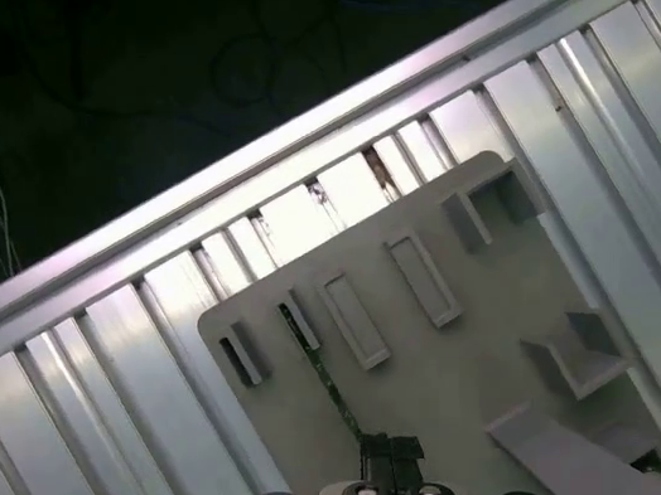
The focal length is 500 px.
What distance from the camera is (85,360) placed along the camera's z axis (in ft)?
0.988

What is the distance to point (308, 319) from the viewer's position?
286 mm

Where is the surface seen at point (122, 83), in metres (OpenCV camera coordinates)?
(-0.471, -0.373, 1.170)

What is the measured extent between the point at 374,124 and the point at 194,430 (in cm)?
21.4

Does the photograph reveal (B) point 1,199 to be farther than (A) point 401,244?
Yes

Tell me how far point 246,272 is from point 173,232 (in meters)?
0.050

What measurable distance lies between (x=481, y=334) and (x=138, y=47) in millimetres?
1150

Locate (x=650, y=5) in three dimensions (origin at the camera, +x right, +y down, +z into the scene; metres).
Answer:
(0.204, -0.155, 0.311)

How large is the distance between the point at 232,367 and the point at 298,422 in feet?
0.176

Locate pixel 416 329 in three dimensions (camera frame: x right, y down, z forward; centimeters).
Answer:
(5.1, 4.8, 29.0)

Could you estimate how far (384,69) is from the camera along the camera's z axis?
1.018 feet

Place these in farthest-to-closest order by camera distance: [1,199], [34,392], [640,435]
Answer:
[1,199], [34,392], [640,435]

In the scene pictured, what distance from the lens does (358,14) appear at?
1.175 metres

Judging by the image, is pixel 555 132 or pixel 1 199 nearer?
pixel 555 132

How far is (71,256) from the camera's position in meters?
0.304

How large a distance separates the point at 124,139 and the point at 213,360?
100.0cm

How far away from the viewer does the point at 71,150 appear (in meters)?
1.163

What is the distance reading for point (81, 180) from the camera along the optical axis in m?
1.157

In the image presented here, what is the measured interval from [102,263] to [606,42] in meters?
0.342

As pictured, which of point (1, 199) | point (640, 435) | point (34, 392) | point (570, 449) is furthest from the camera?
point (1, 199)

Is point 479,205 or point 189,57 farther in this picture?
point 189,57

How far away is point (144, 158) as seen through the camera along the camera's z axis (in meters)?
1.158

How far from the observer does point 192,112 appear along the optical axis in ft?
3.816
